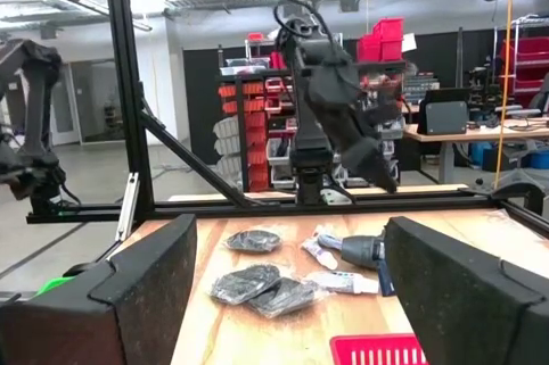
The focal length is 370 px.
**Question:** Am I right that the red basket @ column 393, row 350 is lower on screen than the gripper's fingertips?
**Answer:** Yes.

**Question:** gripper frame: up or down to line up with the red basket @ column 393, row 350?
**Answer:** The gripper should go down.

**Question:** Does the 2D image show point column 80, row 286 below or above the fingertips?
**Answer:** Point column 80, row 286 appears below the fingertips in the 2D image.

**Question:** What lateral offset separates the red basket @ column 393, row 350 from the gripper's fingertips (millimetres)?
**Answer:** That's 102 mm to the right.

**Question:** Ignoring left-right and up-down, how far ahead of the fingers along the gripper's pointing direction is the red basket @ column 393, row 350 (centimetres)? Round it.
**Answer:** 12 cm along the approach axis.

